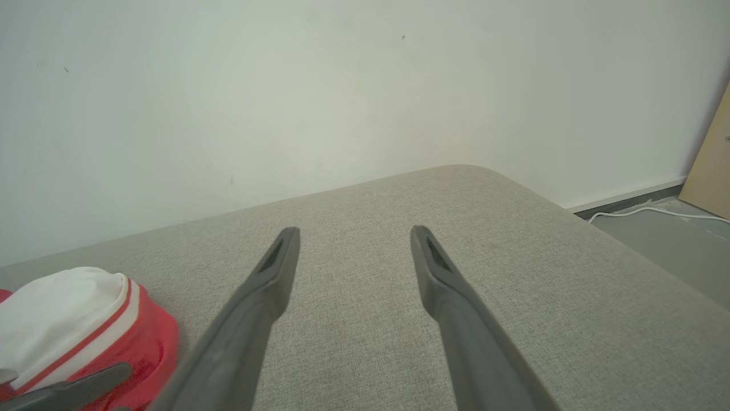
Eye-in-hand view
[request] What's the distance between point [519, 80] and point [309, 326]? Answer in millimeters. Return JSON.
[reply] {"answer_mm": 604}
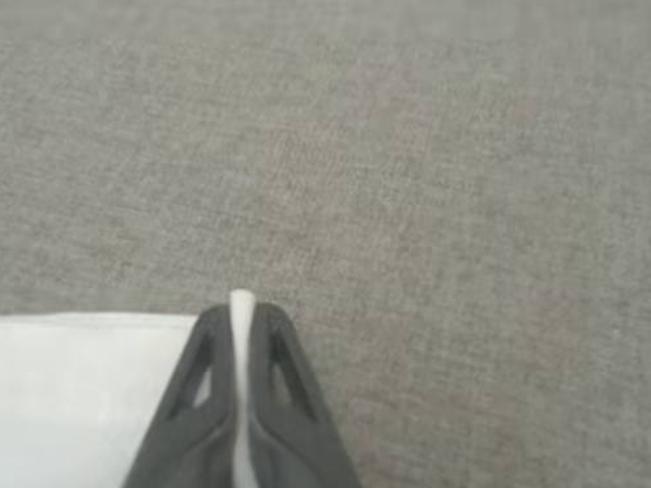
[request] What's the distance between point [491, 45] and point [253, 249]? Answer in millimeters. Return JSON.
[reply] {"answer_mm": 80}
